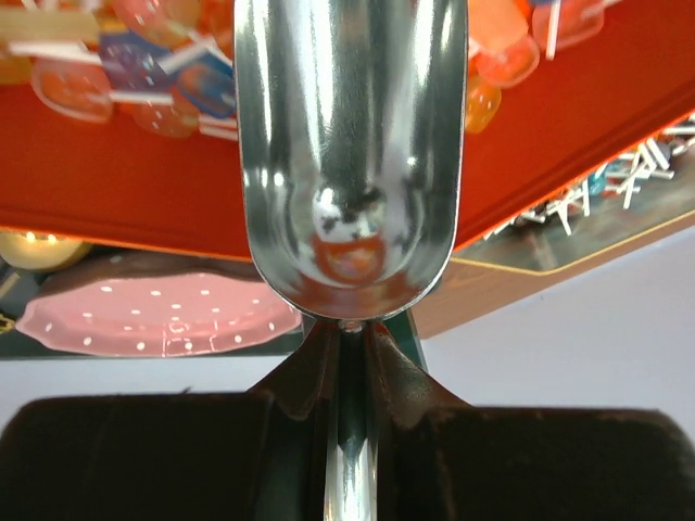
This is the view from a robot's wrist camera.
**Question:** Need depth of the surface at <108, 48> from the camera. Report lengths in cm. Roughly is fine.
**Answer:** approximately 13cm

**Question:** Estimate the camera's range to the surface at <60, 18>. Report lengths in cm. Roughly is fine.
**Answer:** approximately 12cm

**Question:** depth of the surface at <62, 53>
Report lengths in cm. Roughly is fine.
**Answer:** approximately 12cm

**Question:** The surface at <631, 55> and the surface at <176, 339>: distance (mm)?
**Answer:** approximately 388mm

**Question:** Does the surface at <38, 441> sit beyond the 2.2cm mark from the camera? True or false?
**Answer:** true

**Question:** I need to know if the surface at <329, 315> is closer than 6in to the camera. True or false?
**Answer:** true

